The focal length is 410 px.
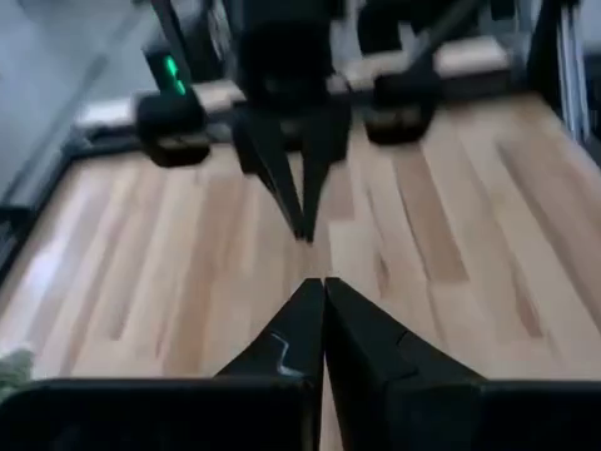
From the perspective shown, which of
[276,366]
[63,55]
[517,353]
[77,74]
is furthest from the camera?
[63,55]

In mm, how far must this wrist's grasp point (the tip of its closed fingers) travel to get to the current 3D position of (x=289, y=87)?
170

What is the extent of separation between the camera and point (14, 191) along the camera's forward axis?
2.206m

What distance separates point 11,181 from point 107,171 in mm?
2138

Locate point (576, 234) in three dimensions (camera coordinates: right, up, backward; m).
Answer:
(0.282, -0.010, -0.415)

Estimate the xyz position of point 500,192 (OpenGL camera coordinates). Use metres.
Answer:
(0.231, 0.038, -0.473)

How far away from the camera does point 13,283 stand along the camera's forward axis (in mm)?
496

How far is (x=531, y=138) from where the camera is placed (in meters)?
0.527

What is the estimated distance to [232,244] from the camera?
1.580ft

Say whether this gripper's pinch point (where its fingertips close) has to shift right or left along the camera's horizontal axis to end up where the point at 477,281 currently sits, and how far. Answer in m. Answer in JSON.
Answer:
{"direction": "right", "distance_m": 0.164}

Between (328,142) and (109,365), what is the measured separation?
1.042 ft

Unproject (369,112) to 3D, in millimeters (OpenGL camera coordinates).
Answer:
(42, 68, -244)

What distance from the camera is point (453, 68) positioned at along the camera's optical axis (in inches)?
25.13

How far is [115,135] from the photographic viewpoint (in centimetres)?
67.5

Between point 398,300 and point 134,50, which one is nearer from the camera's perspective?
point 398,300

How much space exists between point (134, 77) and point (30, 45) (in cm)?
172.9

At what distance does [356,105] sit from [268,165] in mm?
64

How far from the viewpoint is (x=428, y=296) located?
1.293 feet

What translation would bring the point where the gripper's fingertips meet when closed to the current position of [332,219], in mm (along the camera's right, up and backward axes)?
(30, 27, -376)

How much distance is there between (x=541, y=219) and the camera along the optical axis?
436 mm

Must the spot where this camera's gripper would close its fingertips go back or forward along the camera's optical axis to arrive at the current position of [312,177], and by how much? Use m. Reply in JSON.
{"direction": "forward", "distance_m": 0.139}

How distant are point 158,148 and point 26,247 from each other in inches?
15.31

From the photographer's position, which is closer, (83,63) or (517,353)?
(517,353)

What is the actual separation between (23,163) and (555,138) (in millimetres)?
2745

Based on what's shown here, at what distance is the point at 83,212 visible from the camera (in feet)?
1.876

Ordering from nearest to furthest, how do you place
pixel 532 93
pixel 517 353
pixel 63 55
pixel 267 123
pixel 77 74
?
pixel 267 123 < pixel 517 353 < pixel 532 93 < pixel 77 74 < pixel 63 55

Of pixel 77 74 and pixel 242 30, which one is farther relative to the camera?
pixel 77 74
